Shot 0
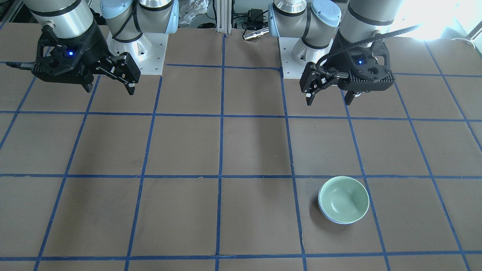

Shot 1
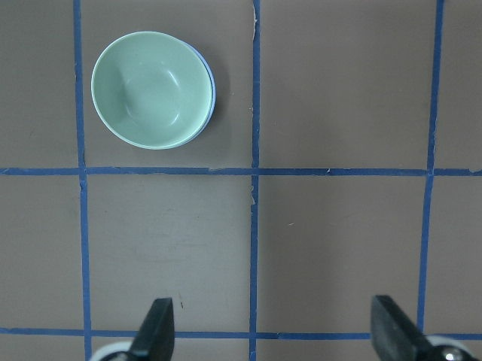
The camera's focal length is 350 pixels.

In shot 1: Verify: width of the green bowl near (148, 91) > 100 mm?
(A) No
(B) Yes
(B) Yes
